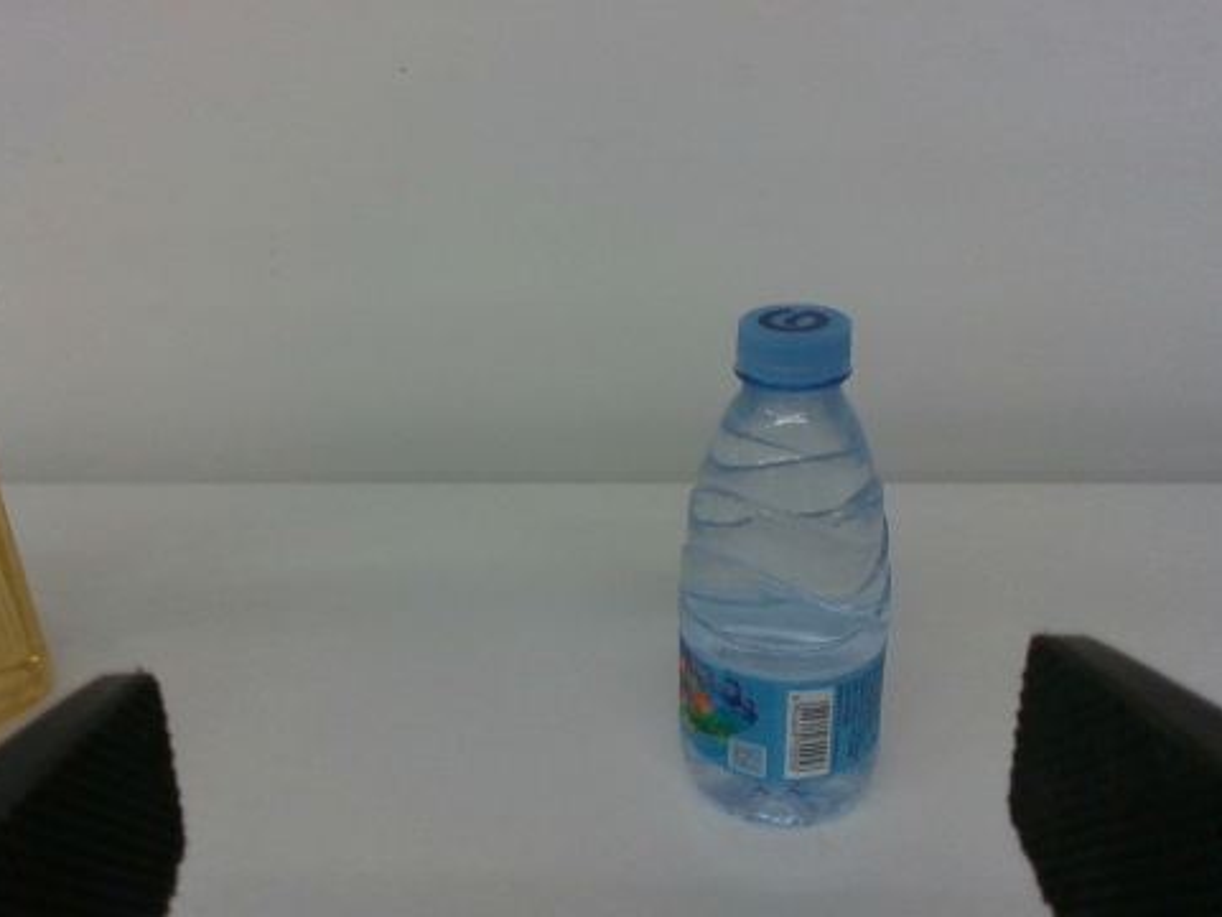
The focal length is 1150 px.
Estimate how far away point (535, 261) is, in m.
0.622
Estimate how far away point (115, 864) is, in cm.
10.5
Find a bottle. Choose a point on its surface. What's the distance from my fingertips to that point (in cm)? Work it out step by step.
Where the fingertips would meet: at (616, 763), depth ≈ 11.9 cm
Bottle: at (785, 559), depth ≈ 33.4 cm
Ahead = object depth - fingertip depth = 33.4 - 11.9 = 21.5 cm
Right of the fingertips ≈ 6.1 cm
Down from the fingertips ≈ -0.2 cm
Distance = √(ahead² + right² + down²) = √(21.5² + 6.1² + (-0.2)²) = 22.3 cm
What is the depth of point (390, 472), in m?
0.687
